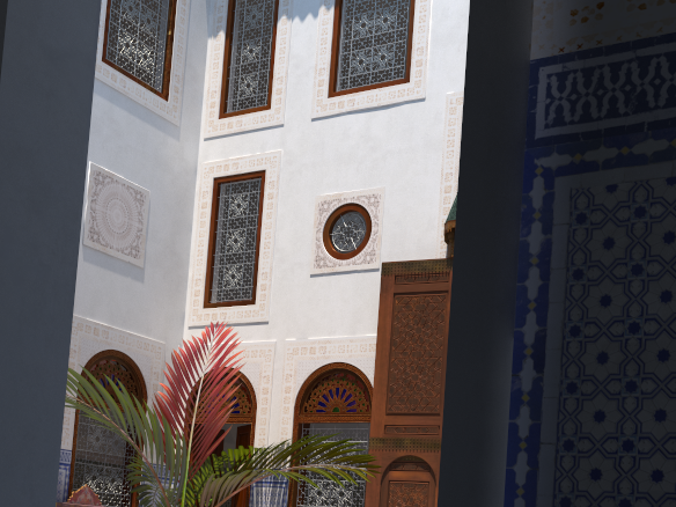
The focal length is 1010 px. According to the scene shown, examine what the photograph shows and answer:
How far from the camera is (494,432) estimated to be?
99 cm

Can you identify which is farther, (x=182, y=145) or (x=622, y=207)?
(x=182, y=145)

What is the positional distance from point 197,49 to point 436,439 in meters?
3.62

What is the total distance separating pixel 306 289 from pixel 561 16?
5982 millimetres

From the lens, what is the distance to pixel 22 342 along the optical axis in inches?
52.5

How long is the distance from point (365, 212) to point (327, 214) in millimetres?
301

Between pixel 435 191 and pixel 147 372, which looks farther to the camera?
pixel 147 372

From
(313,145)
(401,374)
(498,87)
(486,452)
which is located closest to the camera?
(486,452)

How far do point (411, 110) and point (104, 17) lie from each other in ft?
6.93

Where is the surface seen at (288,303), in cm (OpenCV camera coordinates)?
(-34, 35, 712)

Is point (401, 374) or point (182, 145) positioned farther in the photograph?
point (182, 145)

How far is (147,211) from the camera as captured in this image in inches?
291

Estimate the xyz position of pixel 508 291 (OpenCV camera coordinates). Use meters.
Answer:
(0.17, 0.04, 1.05)

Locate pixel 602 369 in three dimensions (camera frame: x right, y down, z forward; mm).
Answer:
(260, 111, 987)

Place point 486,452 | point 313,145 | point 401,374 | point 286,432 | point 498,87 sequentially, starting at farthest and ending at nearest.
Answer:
point 313,145 → point 286,432 → point 401,374 → point 498,87 → point 486,452

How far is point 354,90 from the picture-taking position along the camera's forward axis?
7.31 m

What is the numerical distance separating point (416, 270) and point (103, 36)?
8.57 feet

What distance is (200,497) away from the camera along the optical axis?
572 cm

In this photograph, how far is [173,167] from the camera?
7693 mm

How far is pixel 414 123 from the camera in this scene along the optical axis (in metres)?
6.96

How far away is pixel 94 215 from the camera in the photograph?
697cm

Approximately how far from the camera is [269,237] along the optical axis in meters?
7.36

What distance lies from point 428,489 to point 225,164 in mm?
2987
